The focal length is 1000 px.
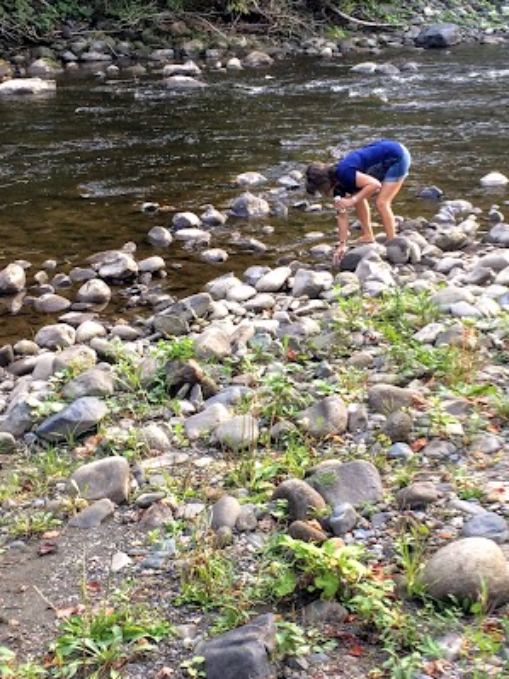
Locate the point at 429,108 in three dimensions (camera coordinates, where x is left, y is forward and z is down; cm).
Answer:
(-244, 1380, -322)

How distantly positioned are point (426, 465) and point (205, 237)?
513 cm

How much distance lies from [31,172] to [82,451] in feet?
22.5

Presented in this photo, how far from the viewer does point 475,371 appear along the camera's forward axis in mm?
5293

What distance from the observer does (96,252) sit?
9.07 meters

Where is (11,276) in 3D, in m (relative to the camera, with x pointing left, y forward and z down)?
(2.01, 8.36, -0.52)

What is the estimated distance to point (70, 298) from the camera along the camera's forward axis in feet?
26.7

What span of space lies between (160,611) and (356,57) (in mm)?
15623

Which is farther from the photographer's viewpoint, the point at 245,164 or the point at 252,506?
the point at 245,164

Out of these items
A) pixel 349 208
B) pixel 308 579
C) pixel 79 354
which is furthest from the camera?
pixel 349 208

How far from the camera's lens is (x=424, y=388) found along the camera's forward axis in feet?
17.0

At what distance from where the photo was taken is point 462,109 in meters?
13.7

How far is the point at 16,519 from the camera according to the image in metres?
4.51

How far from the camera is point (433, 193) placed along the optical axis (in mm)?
10134

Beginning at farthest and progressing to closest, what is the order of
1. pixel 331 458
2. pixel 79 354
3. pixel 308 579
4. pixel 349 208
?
1. pixel 349 208
2. pixel 79 354
3. pixel 331 458
4. pixel 308 579

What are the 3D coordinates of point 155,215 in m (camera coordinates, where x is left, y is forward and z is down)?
(0.98, 10.03, -1.24)

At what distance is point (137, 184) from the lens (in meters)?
10.9

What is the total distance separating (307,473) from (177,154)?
8.14 meters

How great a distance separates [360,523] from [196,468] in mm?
1020

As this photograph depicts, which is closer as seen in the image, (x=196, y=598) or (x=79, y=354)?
(x=196, y=598)

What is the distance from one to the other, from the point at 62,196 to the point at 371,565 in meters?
7.62

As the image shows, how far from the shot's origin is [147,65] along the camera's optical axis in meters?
17.8
